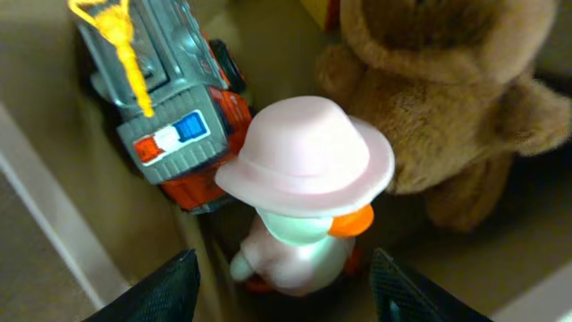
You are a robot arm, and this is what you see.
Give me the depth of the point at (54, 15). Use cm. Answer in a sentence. I'd estimate 11.5 centimetres.
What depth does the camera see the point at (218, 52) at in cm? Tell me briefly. About 15.4 centimetres from the camera.
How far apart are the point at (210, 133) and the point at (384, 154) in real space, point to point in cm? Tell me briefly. Roughly 6.5 centimetres.
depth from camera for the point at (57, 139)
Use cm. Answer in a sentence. The camera is 10.4 centimetres from the point at (57, 139).
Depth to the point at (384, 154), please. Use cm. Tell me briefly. Estimated at 10.3 centimetres.
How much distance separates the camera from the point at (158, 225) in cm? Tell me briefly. Roughly 12.7 centimetres from the viewpoint.
